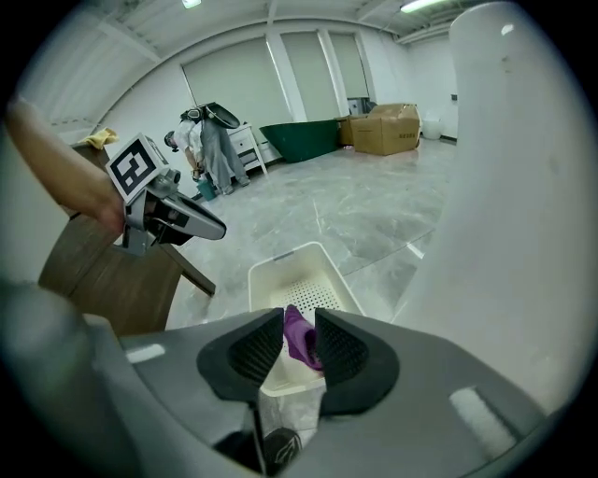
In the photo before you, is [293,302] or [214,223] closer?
[214,223]

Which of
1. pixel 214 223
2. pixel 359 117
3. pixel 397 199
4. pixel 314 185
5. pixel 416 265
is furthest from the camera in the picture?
pixel 359 117

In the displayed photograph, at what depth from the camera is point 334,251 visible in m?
0.619

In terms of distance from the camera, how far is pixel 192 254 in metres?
0.966

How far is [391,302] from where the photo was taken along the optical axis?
0.391 metres

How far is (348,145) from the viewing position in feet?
7.166

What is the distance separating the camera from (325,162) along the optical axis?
176.2 cm

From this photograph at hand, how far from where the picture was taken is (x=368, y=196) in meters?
0.873

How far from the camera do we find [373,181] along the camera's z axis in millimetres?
1022

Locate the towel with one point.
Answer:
(300,335)

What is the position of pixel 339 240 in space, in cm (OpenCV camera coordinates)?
(20.5, 0.6, 65.9)

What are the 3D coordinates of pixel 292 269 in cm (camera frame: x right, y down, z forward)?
(-1.4, 10.9, 50.6)

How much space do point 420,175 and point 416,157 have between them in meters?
0.731

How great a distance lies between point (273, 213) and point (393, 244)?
2.664 feet

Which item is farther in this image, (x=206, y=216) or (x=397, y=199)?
(x=397, y=199)

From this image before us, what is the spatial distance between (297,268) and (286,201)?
0.770 m

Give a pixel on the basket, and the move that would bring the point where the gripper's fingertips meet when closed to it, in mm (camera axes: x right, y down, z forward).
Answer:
(291,261), offset (-9, 26, 382)

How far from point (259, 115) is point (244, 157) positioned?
1.056 meters

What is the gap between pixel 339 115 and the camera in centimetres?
246.7
